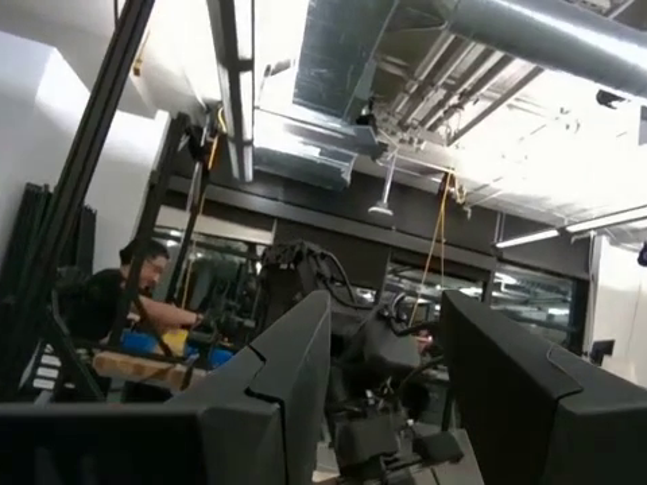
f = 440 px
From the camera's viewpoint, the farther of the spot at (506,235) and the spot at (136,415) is the spot at (506,235).
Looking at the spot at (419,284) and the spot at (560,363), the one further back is the spot at (419,284).
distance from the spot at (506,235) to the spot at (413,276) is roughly 1.29 metres
